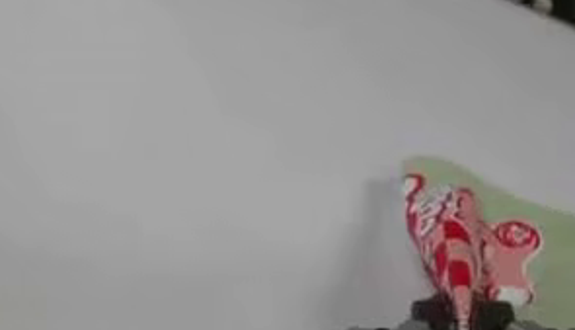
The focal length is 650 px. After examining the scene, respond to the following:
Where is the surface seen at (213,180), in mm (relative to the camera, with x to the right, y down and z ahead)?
(-27, 6, 259)

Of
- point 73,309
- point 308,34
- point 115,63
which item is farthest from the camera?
point 308,34

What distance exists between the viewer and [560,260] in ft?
0.871

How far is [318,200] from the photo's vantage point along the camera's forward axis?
0.265 metres

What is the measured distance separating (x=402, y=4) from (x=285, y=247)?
264mm

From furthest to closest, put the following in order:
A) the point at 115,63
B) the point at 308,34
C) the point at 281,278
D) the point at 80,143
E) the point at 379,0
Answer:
1. the point at 379,0
2. the point at 308,34
3. the point at 115,63
4. the point at 80,143
5. the point at 281,278

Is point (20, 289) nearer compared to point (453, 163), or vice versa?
point (20, 289)

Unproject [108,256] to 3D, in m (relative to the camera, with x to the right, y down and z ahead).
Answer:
(-0.055, 0.029, 0.220)

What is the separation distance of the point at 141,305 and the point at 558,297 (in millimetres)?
163

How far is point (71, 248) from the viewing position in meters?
0.218

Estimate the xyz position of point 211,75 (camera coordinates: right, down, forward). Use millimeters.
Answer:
(-34, -42, 317)

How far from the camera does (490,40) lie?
1.450ft

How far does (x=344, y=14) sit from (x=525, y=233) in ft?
0.650

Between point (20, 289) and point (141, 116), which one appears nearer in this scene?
point (20, 289)

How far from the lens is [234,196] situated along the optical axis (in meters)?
0.255

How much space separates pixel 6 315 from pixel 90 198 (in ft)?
0.170

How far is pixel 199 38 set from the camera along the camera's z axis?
1.114 feet

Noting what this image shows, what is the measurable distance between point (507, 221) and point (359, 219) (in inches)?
2.75

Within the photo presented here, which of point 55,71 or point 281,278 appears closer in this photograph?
point 281,278

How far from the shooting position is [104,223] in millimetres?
230

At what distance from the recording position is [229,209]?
249 millimetres

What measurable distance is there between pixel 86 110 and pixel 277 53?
11.1cm

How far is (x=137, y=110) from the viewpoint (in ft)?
0.924
